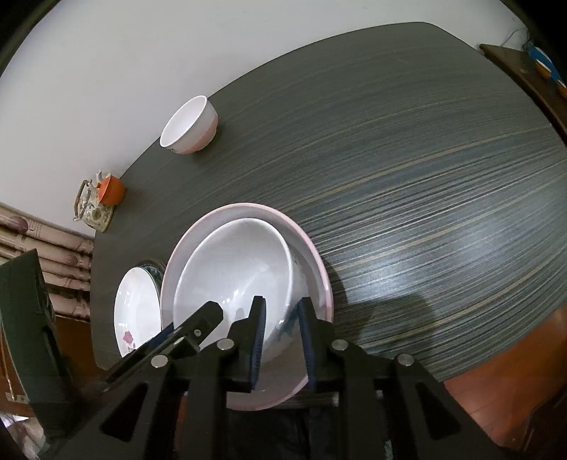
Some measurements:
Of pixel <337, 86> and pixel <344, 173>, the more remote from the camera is pixel <337, 86>.
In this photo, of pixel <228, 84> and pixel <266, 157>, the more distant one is pixel <228, 84>.
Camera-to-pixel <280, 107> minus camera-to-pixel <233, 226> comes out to 0.12 m.
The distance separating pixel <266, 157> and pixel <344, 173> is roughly 0.10 m.
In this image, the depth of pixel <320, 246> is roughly 0.20 m.
